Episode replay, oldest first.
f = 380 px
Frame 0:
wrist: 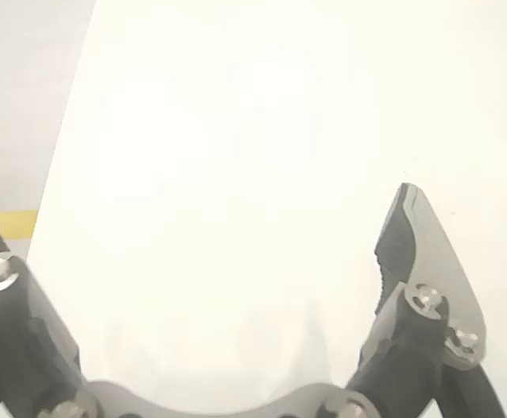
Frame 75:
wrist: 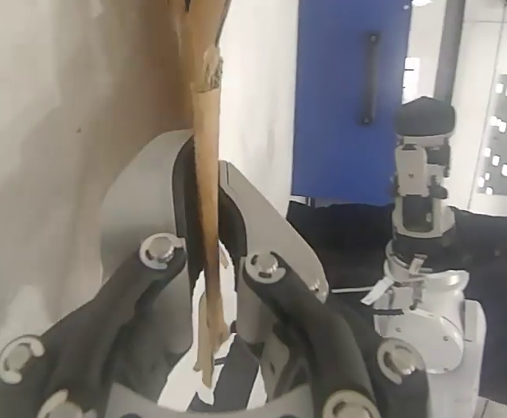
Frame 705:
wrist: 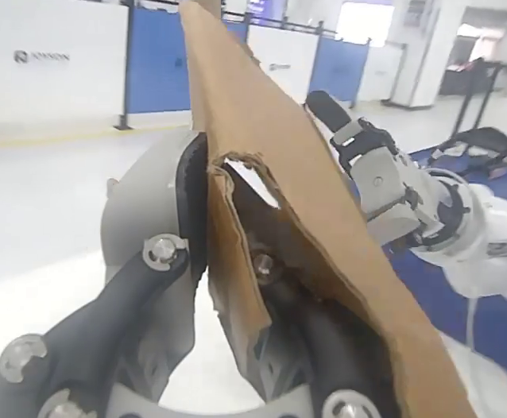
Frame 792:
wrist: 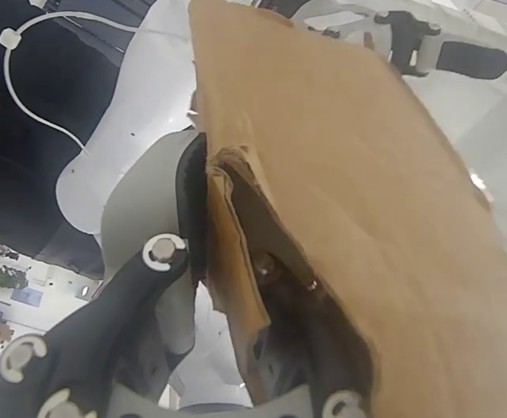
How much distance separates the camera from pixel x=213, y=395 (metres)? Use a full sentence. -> The distance from the camera to pixel x=213, y=395 comes out to 0.498 metres.
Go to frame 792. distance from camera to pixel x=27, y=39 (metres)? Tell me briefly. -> Pixel x=27, y=39 lies at roughly 0.640 metres from the camera.
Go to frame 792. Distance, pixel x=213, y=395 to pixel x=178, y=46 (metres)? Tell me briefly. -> The distance separating pixel x=213, y=395 and pixel x=178, y=46 is roughly 0.421 metres.
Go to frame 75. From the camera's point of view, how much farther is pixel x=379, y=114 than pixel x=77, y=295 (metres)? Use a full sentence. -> The camera's distance to pixel x=379, y=114 is greater than its distance to pixel x=77, y=295 by 0.429 metres.
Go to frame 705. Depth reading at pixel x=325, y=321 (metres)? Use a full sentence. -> Relative to the camera, pixel x=325, y=321 sits at a depth of 0.083 metres.
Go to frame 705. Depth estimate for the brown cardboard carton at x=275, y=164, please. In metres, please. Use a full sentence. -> The distance from the camera to the brown cardboard carton at x=275, y=164 is 0.092 metres.
